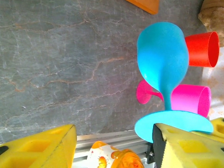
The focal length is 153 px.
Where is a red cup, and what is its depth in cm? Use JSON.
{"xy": [201, 49], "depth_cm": 33.0}
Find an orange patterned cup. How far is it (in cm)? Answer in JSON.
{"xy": [110, 158], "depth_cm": 29.4}
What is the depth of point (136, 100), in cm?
44.3
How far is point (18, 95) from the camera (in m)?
0.247
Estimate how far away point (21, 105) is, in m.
0.250
